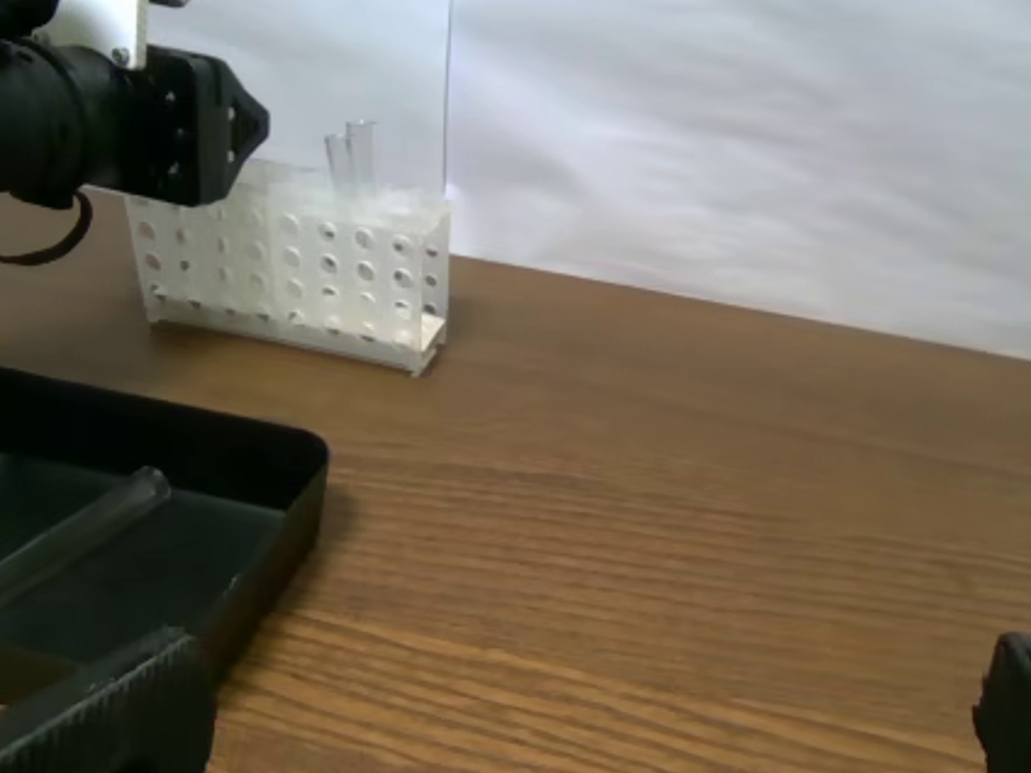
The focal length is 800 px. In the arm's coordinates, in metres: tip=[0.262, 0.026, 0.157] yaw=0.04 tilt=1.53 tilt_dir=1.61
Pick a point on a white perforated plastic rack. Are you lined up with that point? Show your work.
White perforated plastic rack: pixel (308, 267)
Where the gripper would land if it went straight down: below the image
Gap right in the image ≈ -0.164 m
Gap up in the image ≈ 0.376 m
Image right, in the arm's axes = (cos(yaw), sin(yaw)) = (cos(0.04), sin(0.04)) = (0.999, 0.040)
Image up, in the arm's axes = (-sin(yaw), cos(yaw)) = (-0.040, 0.999)
Move = gap right × image right + gap up × image up = -0.164 × (0.999, 0.040) + 0.376 × (-0.040, 0.999) = (-0.179, 0.369) m
Target = tip + move = (0.262, 0.026) + (-0.179, 0.369) = (0.083, 0.395) m
Distance to move = √((-0.179)² + 0.369²) = 0.410 m
Lined up (within 0.02 m)? 0.410 ≥ 0.02, so no
